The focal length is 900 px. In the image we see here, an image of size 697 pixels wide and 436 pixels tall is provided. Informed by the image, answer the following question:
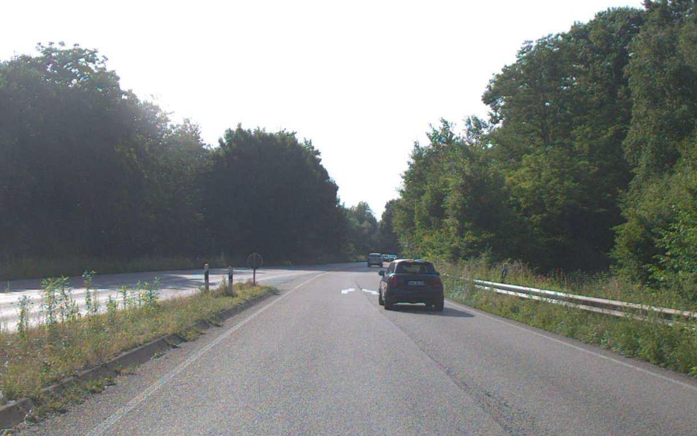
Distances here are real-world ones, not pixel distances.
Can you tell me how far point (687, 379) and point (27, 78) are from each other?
5170 centimetres

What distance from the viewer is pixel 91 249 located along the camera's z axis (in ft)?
217

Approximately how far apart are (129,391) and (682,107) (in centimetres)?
4167

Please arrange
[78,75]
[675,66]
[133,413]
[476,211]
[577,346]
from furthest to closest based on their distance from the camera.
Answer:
[78,75] > [476,211] > [675,66] > [577,346] > [133,413]

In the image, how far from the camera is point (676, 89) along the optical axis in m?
47.1

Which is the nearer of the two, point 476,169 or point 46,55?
point 476,169

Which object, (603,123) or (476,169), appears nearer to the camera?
(476,169)

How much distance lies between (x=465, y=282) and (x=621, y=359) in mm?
17384

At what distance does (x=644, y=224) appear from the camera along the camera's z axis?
35384mm

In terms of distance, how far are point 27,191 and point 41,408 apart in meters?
43.9

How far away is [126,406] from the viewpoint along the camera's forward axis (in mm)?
9091

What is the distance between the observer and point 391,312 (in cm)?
2567

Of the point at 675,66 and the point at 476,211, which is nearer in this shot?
the point at 675,66

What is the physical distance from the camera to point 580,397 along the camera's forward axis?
10368 millimetres

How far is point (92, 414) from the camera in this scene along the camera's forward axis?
8.64 metres

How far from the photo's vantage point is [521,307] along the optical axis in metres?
23.8

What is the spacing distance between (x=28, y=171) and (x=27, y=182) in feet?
14.3

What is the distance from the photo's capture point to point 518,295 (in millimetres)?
25503

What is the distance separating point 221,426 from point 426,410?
2.17 metres

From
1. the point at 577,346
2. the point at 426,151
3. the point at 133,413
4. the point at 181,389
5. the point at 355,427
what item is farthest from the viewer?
the point at 426,151

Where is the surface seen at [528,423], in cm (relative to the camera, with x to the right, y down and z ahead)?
(174, 189, 869)

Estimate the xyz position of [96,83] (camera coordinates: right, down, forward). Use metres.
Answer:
(-16.61, -8.45, 59.70)

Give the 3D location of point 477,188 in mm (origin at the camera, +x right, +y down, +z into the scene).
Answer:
(7535, -1666, 52997)
